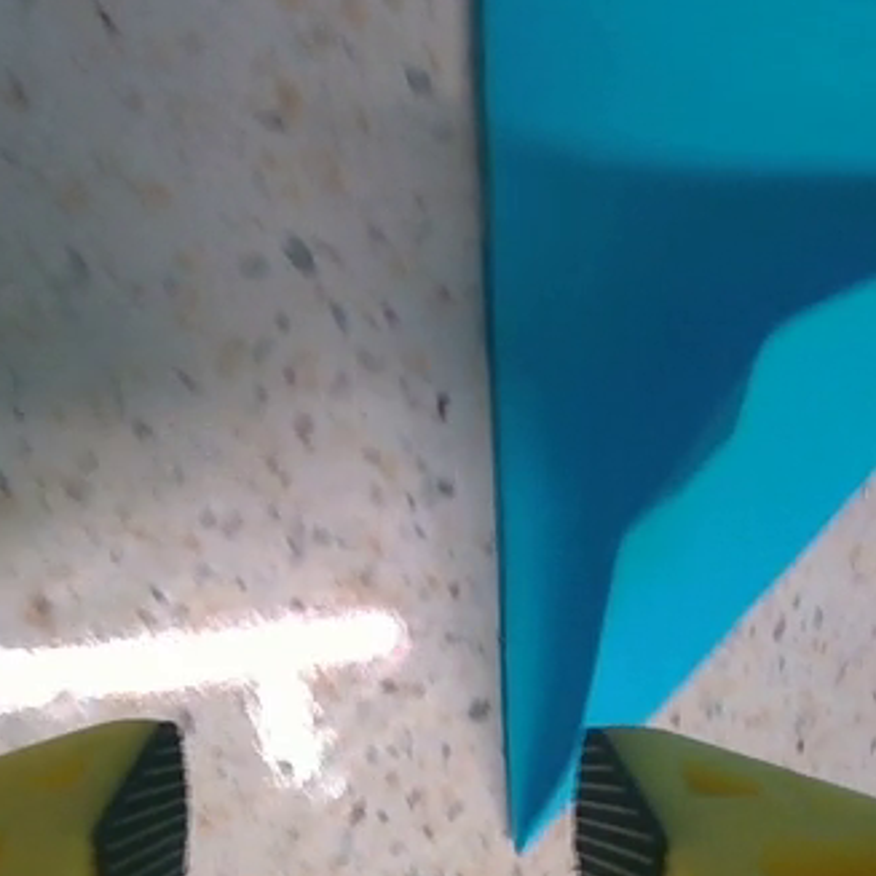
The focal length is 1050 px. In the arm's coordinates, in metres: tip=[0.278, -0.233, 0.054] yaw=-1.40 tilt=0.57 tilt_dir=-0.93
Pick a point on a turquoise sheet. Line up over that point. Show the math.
Turquoise sheet: pixel (823, 1)
Spot straight below the gripper: (210, 594)
Error right in the picture: about 0.081 m
Error up in the picture: about 0.073 m
Picture right, in the arm's axes = (cos(yaw), sin(yaw)) = (cos(-1.40), sin(-1.40)) = (0.170, -0.985)
Picture up, in the arm's axes = (-sin(yaw), cos(yaw)) = (0.985, 0.170)
Move = error right * picture right + error up * picture up = 0.081 * (0.170, -0.985) + 0.073 * (0.985, 0.170) = (0.086, -0.067) m
New position = tip + move = (0.278, -0.233) + (0.086, -0.067) = (0.364, -0.300) m
Distance to move = sqrt(0.086^2 + (-0.067)^2) = 0.109 m
Already lined up (within 0.02 m)? 0.109 >= 0.02, so no
